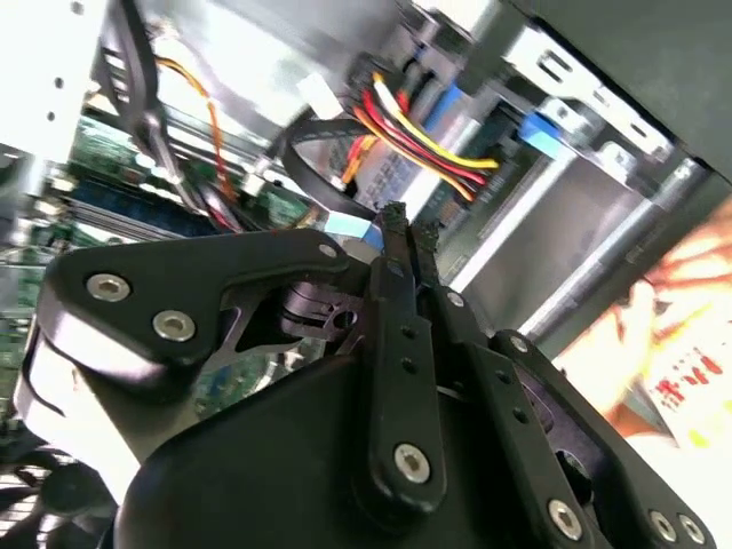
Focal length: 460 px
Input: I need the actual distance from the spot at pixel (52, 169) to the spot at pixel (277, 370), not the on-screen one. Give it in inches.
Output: Roughly 7.2 inches.
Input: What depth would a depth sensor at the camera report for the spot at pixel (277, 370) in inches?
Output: Roughly 12.4 inches.
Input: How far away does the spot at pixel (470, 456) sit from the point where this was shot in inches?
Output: Roughly 3.1 inches.
